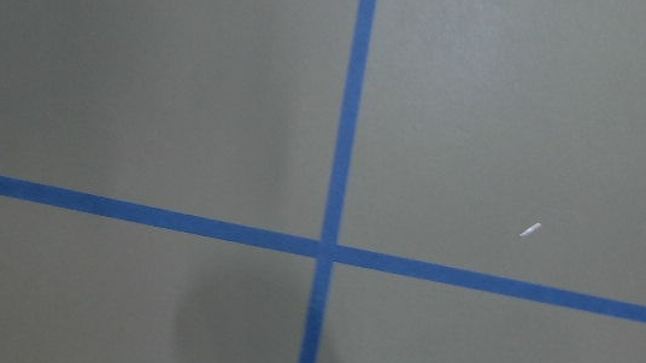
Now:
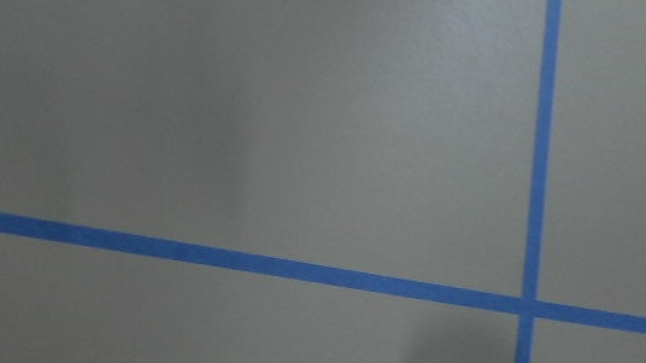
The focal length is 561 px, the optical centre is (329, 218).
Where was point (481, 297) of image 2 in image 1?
[274, 237]
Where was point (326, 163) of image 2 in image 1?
[108, 89]
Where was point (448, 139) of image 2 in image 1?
[247, 70]
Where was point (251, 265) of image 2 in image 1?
[19, 192]
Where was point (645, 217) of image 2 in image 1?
[467, 163]
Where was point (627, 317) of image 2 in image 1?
[439, 268]
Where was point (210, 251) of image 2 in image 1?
out of view
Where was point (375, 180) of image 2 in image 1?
[162, 109]
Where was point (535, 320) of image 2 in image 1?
[334, 264]
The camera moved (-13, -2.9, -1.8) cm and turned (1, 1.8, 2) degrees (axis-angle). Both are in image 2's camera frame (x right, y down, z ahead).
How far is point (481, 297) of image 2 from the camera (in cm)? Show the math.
Same point in image 1: (274, 237)
Lens distortion: small
Corrected for the turn = (274, 237) rotated by (-1, -1.8, -2) degrees = (257, 249)
Disparity in x = 257 - 481 = -224 px
Pixels from centre = 257 - 329 = -72 px
Depth = (focal length × move right - pixels from centre × move ahead) / disparity = (561 × (-13) - (-72) × (-1.8)) / (-224) = (-7293 - 129.6) / (-224) = -7422.6 / (-224) = 33.1 cm
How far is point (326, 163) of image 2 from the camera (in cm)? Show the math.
Same point in image 1: (108, 89)
Lens distortion: small
Corrected for the turn = (108, 89) rotated by (-1, -1.8, -2) degrees = (84, 106)
Disparity in x = 84 - 326 = -242 px
Pixels from centre = 84 - 329 = -245 px
Depth = (focal length × move right - pixels from centre × move ahead) / disparity = (561 × (-13) - (-245) × (-1.8)) / (-242) = (-7293 - 441) / (-242) = -7734 / (-242) = 32.0 cm
